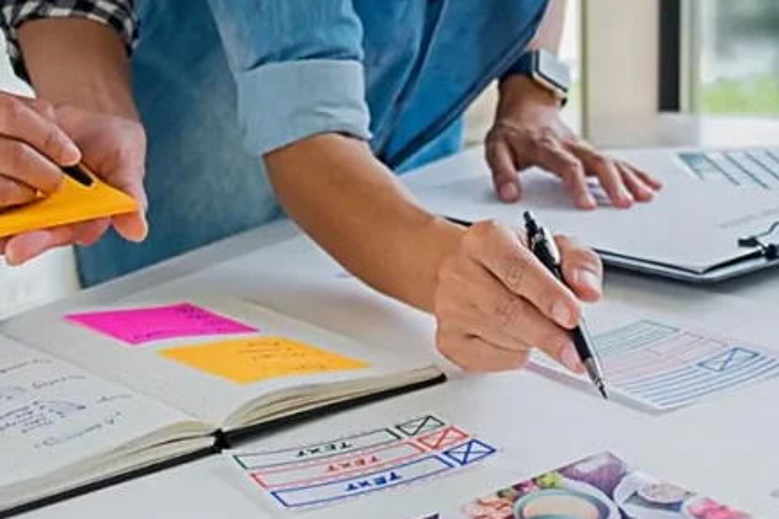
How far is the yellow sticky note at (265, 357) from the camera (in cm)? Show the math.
Edge pixels: (160, 351), (369, 365)
Physical size ≈ 12.4 cm
Apparent size = sqrt((369 - 160)^2 + (365 - 351)^2) = 209 px
Focal length ≈ 1530 px
Distance = focal length * physical size / apparent size = 1530 * 12.4 / 209 = 90.8 cm
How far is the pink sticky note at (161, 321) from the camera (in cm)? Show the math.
Edge pixels: (67, 315), (256, 333)
Physical size ≈ 12.2 cm
Apparent size = sqrt((256 - 67)^2 + (333 - 315)^2) = 190 px
Distance = focal length * physical size / apparent size = 1530 * 12.2 / 190 = 98.2 cm
